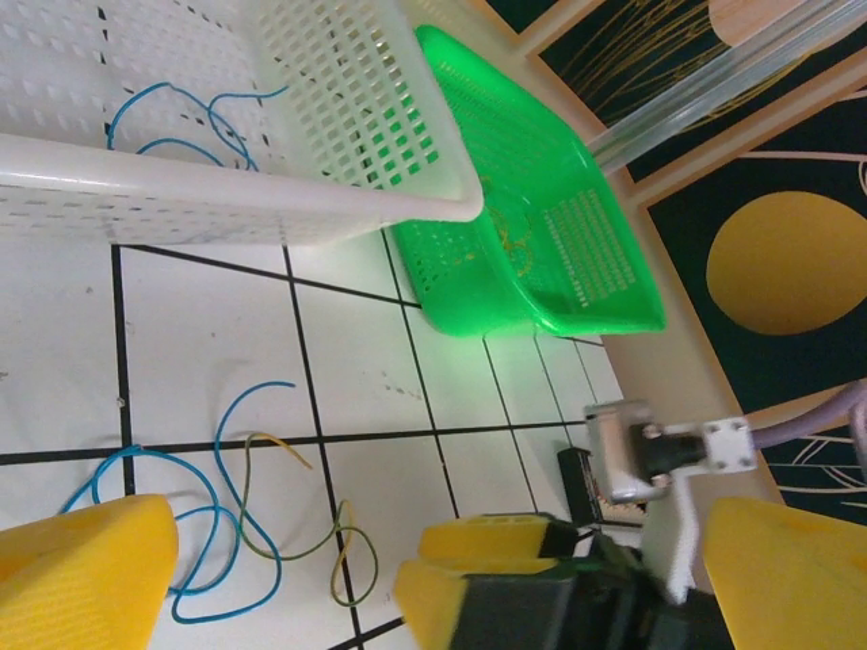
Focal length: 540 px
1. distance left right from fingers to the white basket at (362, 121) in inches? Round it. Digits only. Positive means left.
2
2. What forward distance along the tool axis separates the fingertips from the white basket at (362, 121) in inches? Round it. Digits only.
12
